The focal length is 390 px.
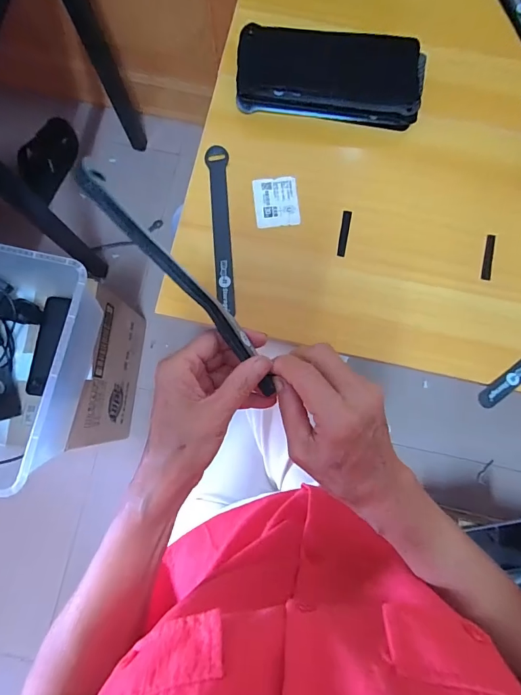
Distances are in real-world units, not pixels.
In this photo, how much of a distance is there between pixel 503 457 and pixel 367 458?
2.764 feet

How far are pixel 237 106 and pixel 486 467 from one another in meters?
0.874

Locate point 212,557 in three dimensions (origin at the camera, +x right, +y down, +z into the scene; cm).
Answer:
(-4.5, 19.5, 36.2)

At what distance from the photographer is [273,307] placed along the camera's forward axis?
0.424 metres

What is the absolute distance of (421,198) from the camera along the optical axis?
461 millimetres

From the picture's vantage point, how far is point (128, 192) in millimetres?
1086

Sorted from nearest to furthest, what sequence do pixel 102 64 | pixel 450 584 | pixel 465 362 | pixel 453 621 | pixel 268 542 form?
pixel 453 621 → pixel 450 584 → pixel 268 542 → pixel 465 362 → pixel 102 64

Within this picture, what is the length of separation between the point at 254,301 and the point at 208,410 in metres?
0.199

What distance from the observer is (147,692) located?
7.59 inches

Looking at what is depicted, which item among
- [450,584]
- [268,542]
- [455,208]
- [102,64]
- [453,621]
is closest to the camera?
[453,621]

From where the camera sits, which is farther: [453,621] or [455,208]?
[455,208]

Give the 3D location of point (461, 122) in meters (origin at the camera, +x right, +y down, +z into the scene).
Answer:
(0.252, -0.281, 0.486)

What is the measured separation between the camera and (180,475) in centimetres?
24.0

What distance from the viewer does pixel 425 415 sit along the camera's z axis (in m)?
0.915

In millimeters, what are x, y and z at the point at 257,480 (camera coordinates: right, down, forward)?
(-4, 165, 480)

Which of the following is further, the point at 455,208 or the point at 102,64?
the point at 102,64

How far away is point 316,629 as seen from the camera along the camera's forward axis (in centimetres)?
23.1

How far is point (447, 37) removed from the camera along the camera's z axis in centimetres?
49.4

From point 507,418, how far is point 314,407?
0.850 m

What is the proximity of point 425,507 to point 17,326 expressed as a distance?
636 mm

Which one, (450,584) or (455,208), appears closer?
(450,584)

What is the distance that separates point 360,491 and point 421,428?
74.2 cm

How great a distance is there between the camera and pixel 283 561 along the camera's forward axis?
33.0 cm
